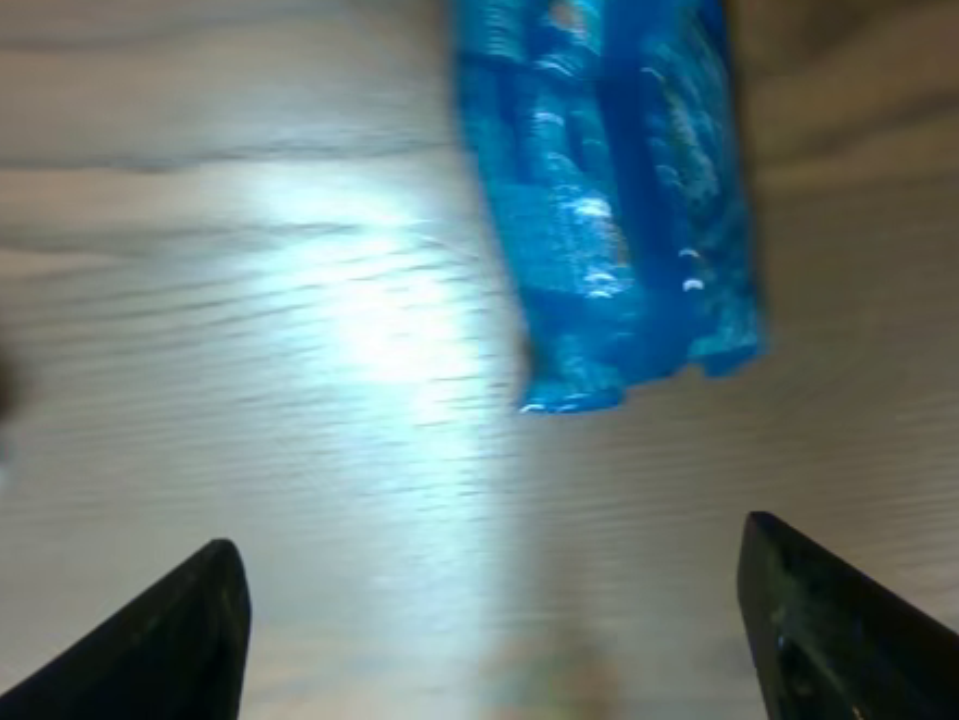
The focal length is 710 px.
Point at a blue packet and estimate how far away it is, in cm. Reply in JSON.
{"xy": [596, 112], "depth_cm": 12.9}
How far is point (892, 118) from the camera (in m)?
0.148
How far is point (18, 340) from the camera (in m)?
0.181
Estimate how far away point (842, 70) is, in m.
0.142
